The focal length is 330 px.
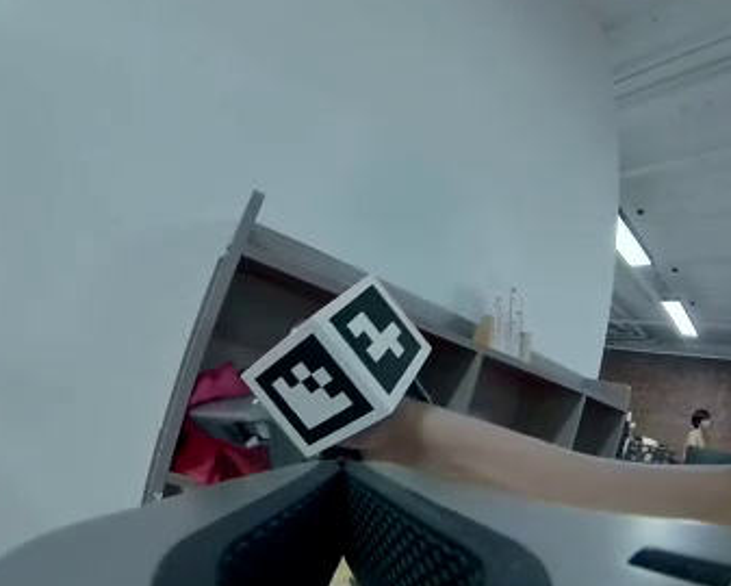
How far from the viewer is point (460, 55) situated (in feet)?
1.976

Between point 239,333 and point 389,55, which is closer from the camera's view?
point 239,333

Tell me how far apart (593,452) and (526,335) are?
440 mm

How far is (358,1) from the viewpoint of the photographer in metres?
0.493

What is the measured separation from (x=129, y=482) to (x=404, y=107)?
69.5 centimetres

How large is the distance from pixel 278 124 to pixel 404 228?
0.244 metres

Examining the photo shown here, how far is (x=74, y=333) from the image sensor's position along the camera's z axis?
0.300 meters

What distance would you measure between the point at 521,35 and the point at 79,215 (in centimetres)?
108.1

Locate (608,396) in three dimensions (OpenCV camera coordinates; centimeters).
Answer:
(60.7, 25.4, 69.5)

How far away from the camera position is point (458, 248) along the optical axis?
564 millimetres

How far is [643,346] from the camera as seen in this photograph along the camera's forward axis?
467.3 cm

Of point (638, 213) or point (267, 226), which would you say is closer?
point (267, 226)

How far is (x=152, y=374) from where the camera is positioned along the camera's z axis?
0.340 m

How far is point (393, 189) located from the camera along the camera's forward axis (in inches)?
19.89

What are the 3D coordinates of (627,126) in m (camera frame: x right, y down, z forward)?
(1.620, -1.022, 1.597)

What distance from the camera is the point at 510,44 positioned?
2.288ft

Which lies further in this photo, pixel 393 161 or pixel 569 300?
pixel 569 300

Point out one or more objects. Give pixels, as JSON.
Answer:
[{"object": "shelf", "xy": [270, 278]}]
